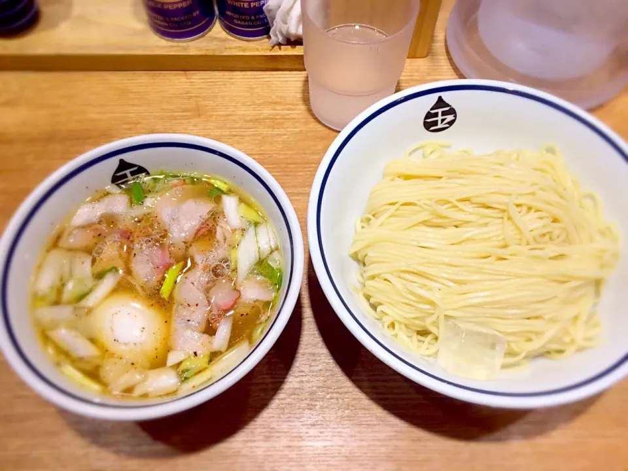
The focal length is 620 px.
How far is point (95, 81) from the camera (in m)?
0.495
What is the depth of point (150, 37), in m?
0.495
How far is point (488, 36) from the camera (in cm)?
49.5
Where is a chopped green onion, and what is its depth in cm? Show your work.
Pixel: (80, 377)
Edge pixels: (59, 366), (101, 390)
Span in pixels = sqrt((101 - 59)**2 + (390 - 366)**2) = 48 px
Real span ~ 2.5 cm
Distance = focal length * real span / span in pixels = 620 * 2.5 / 48 = 32.3 cm
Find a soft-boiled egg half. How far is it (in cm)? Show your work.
Pixel: (131, 330)
Edge pixels: (96, 307), (167, 354)
Span in pixels = sqrt((167 - 96)**2 + (354 - 307)**2) = 85 px
Real span ~ 4.8 cm
Distance = focal length * real span / span in pixels = 620 * 4.8 / 85 = 35.0 cm
